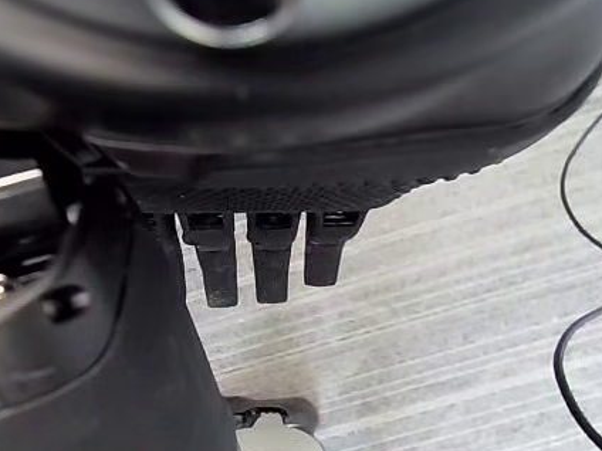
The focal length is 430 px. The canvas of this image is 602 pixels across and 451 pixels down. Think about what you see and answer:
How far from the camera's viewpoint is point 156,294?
0.222 feet

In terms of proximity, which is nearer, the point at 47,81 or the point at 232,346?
the point at 47,81

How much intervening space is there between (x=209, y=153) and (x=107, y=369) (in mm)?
35

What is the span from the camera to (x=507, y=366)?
23.29 inches

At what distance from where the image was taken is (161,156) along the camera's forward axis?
0.07 m

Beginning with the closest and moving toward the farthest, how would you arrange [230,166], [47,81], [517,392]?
1. [47,81]
2. [230,166]
3. [517,392]

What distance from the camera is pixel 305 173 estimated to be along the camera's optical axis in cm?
7.8

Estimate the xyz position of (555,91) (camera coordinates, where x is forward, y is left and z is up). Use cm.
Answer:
(7.0, -3.8, 2.0)

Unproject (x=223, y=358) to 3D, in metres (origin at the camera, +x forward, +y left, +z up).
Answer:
(0.624, 0.117, -0.200)

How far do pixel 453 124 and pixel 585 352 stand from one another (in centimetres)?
65.0

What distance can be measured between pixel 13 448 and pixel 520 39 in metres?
0.09

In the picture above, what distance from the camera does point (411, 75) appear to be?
61 mm

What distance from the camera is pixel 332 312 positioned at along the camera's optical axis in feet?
2.03

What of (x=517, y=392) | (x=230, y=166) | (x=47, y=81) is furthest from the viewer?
(x=517, y=392)

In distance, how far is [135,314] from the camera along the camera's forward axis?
2.39 inches

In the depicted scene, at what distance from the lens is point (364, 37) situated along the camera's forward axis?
57mm

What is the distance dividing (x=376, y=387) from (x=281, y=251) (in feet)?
1.68

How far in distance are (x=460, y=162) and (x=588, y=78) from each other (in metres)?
0.02

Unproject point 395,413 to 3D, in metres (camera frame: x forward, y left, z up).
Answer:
(0.596, -0.132, -0.264)

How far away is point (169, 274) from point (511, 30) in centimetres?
6.3

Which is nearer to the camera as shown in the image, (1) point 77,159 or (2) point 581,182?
(1) point 77,159

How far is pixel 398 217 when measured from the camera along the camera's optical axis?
2.069 ft

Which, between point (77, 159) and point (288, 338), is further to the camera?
point (288, 338)
